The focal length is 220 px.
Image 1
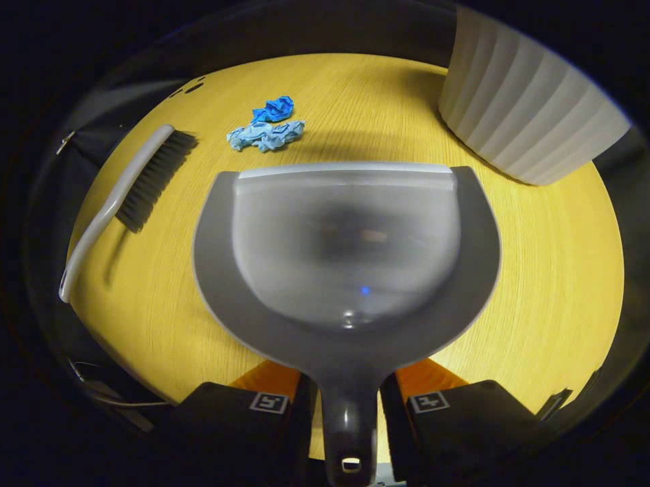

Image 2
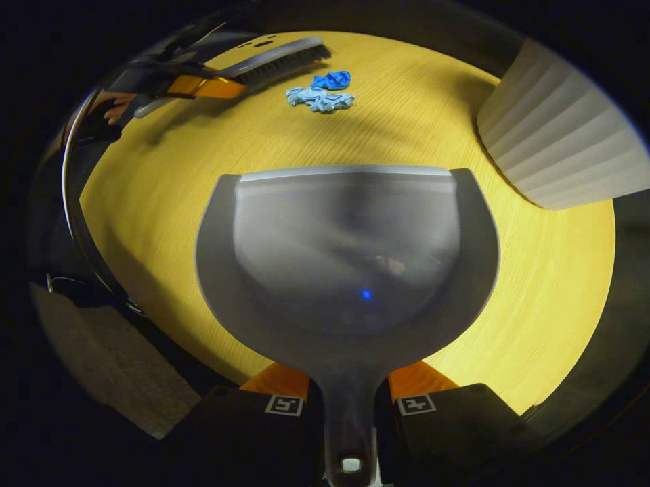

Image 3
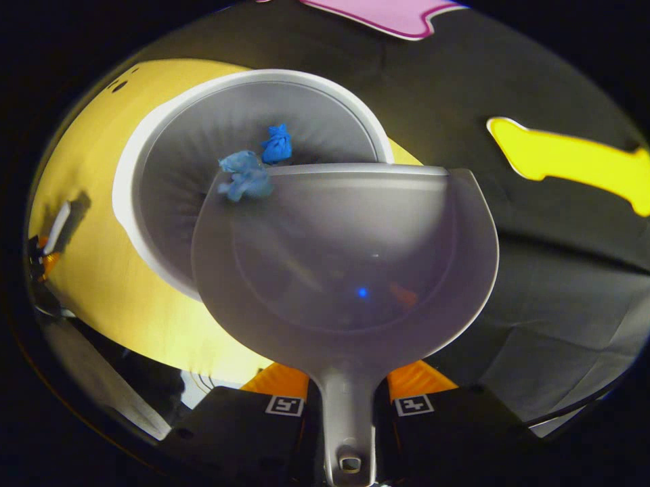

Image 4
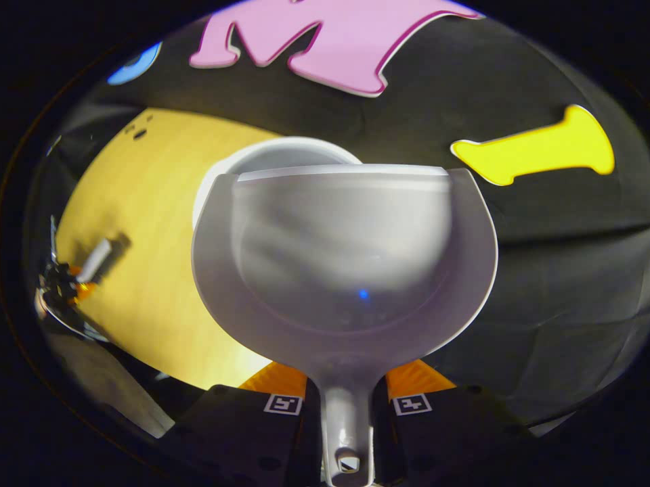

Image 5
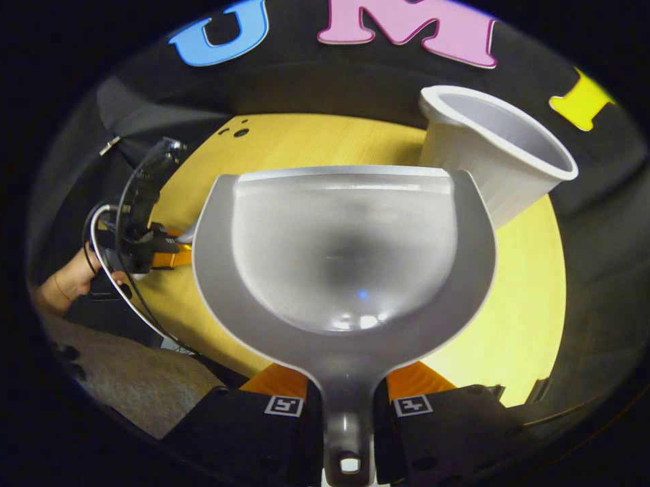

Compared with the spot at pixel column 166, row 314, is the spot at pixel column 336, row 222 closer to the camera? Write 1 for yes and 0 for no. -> 1
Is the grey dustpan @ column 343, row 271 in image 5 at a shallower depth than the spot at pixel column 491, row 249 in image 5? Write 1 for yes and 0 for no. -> 0
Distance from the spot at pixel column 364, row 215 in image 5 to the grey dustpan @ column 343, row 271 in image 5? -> approx. 2.0in
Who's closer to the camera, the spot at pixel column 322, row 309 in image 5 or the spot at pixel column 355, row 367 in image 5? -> the spot at pixel column 355, row 367 in image 5
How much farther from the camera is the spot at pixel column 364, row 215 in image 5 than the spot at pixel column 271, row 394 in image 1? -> 3.8in
